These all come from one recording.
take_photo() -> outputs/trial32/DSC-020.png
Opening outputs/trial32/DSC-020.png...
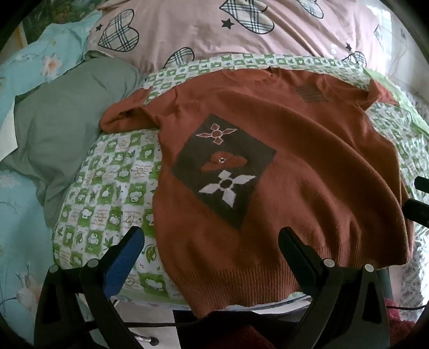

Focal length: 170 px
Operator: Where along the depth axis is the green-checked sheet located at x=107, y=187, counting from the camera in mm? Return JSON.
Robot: {"estimate_mm": 278}
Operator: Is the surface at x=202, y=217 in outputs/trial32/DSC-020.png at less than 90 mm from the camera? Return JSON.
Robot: {"estimate": false}
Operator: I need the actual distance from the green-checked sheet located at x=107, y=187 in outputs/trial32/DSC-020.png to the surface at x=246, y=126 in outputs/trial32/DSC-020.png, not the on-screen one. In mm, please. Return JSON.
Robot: {"estimate_mm": 294}
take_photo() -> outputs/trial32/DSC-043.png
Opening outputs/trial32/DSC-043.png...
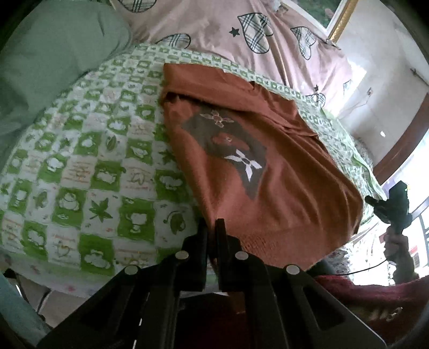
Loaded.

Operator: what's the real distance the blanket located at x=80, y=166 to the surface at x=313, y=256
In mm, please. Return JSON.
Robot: {"estimate_mm": 348}
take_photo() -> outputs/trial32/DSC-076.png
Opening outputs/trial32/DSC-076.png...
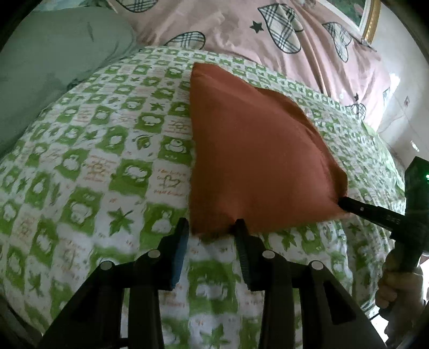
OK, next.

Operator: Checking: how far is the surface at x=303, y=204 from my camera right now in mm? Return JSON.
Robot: {"estimate_mm": 153}
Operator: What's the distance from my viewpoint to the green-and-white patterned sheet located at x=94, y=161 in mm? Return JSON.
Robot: {"estimate_mm": 150}
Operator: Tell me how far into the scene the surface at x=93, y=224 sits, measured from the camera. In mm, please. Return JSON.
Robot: {"estimate_mm": 114}
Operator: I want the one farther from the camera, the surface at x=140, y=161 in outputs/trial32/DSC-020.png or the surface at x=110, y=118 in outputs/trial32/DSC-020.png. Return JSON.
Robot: {"estimate": "surface at x=110, y=118 in outputs/trial32/DSC-020.png"}
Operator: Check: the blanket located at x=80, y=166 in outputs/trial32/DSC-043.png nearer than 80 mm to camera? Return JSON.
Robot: {"estimate": false}
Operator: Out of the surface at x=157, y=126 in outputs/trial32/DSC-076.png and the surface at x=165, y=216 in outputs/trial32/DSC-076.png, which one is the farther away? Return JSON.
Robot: {"estimate": "surface at x=157, y=126 in outputs/trial32/DSC-076.png"}
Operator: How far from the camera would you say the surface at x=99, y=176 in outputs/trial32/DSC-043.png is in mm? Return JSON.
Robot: {"estimate_mm": 163}
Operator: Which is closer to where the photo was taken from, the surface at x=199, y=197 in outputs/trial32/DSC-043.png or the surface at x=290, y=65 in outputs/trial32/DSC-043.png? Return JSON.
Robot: {"estimate": "surface at x=199, y=197 in outputs/trial32/DSC-043.png"}
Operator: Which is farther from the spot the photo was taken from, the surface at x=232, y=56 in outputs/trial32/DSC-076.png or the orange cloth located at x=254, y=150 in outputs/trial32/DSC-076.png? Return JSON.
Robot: {"estimate": "surface at x=232, y=56 in outputs/trial32/DSC-076.png"}
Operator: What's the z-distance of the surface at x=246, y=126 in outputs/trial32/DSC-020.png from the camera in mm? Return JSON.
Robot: {"estimate_mm": 296}
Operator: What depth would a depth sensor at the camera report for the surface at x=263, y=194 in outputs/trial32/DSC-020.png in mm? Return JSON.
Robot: {"estimate_mm": 190}
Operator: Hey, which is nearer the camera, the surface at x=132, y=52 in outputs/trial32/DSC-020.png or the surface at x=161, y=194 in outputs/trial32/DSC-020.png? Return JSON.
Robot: {"estimate": "surface at x=161, y=194 in outputs/trial32/DSC-020.png"}
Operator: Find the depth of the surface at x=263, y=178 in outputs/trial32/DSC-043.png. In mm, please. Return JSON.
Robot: {"estimate_mm": 244}
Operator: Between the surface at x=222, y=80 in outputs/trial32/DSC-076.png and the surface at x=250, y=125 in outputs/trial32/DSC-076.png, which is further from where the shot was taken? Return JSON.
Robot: {"estimate": "surface at x=222, y=80 in outputs/trial32/DSC-076.png"}
